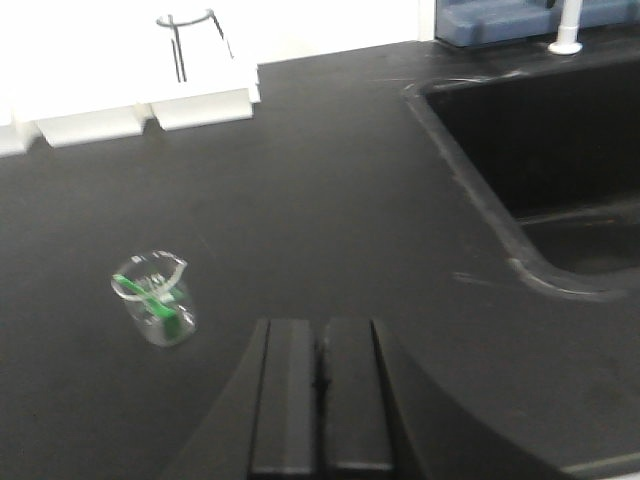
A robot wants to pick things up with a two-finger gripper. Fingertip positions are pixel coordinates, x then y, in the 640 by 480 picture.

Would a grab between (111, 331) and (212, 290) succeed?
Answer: Yes

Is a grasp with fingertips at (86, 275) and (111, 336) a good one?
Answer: No

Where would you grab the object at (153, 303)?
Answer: [[113, 321], [204, 280]]

